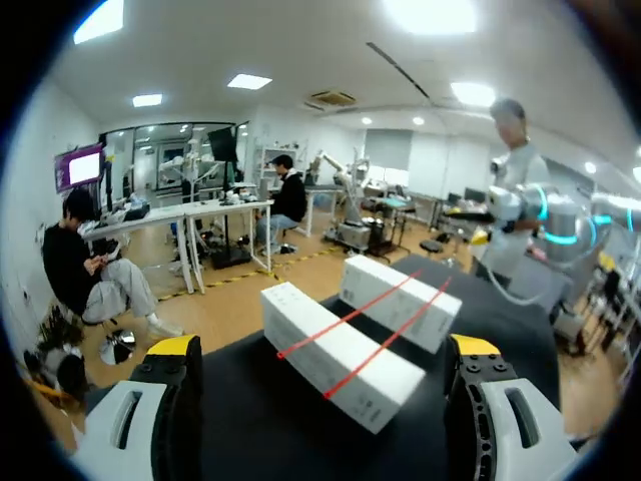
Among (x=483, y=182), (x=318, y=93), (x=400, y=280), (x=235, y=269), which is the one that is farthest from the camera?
(x=483, y=182)

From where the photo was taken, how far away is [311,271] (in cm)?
231.1

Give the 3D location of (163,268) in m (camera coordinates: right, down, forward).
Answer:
(-1.889, 0.237, 1.949)

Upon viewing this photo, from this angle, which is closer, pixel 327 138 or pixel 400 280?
pixel 400 280

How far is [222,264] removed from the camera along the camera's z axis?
214.2cm

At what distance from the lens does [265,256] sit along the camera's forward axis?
252.2 centimetres

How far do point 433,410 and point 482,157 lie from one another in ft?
17.106

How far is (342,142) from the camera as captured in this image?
544.3cm

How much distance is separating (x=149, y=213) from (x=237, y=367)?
5.583ft

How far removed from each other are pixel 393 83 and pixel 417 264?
3.077 meters

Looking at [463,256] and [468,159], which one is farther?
[468,159]

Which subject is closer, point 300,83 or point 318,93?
point 300,83

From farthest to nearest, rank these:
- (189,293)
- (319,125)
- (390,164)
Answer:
(390,164) > (319,125) > (189,293)

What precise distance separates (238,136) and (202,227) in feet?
11.262

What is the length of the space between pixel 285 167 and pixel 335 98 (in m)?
2.354

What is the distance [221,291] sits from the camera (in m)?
1.753

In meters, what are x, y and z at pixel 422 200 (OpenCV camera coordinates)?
(2.454, -1.190, 4.915)

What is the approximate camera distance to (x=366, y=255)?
2.854 m

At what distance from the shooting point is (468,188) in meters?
3.620

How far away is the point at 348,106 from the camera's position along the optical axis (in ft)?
12.900

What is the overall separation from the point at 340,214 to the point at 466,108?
141.07 inches

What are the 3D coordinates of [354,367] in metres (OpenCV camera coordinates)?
(0.033, 0.139, 0.219)

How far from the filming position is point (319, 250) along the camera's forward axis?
2.878 meters
